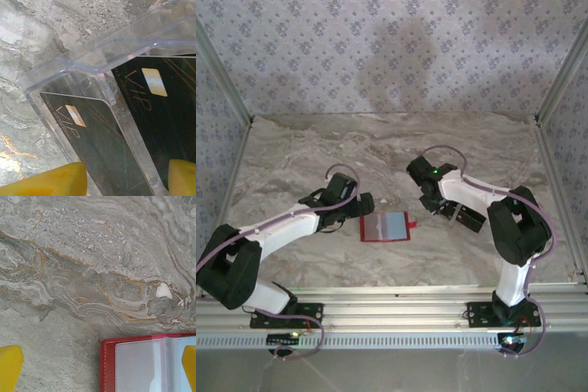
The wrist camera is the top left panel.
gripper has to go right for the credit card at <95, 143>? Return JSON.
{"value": false}
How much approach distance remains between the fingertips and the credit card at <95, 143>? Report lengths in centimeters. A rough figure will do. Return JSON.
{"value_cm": 1}
